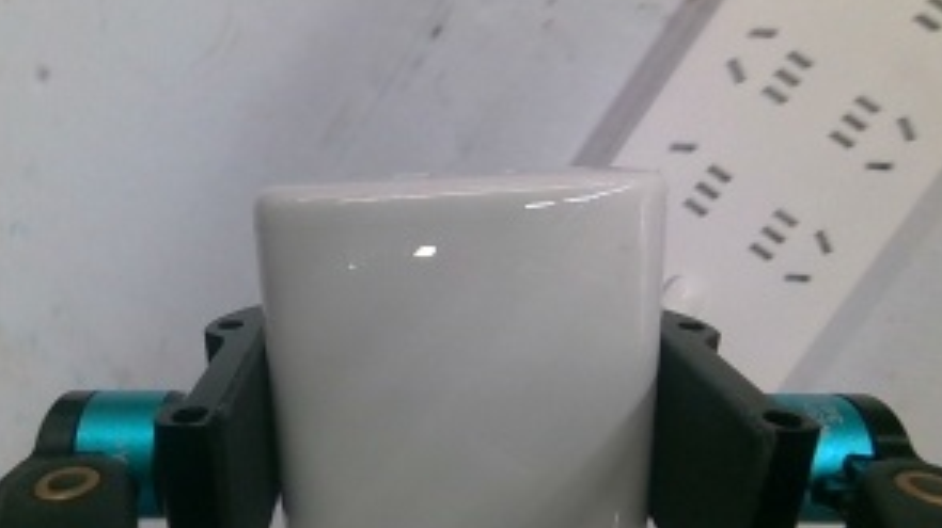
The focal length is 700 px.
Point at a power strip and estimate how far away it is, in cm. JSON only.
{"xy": [841, 75], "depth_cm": 21.7}
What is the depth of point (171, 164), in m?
0.260
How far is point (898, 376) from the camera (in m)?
0.247
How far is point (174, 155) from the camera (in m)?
0.259
